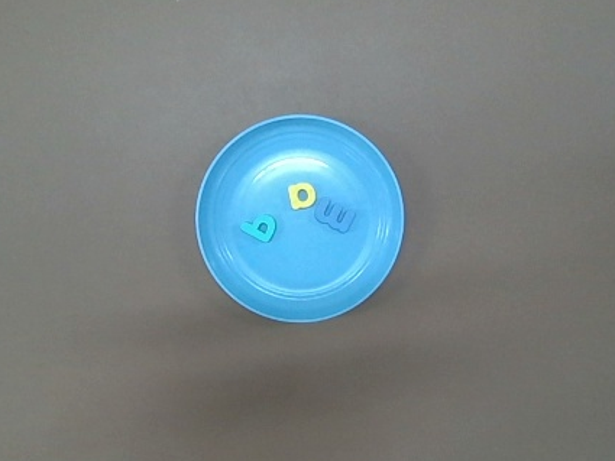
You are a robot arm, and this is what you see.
Operator: What is the depth value of the spot at (31,276)?
Robot: 55.4 centimeters
Operator: I need to know: is the spot at (16,343) over 20 centimeters from the camera? (yes/no)
Robot: yes
Operator: How far does the spot at (514,151) lie from the point of view of this shot?
Robot: 56.2 centimeters
Operator: Give me the range from the camera to the spot at (290,244).
Robot: 55.4 centimeters
Operator: Quick check: how far is the spot at (308,308) from the spot at (245,136)?
Robot: 17.5 centimeters
Operator: So how far is the spot at (290,244) from the spot at (16,343)?
Robot: 30.1 centimeters
Operator: How far do you reckon the spot at (514,151) is from the spot at (391,129)?
Robot: 12.3 centimeters
Operator: At what distance from the camera does the spot at (391,129) appear?
Robot: 55.5 centimeters
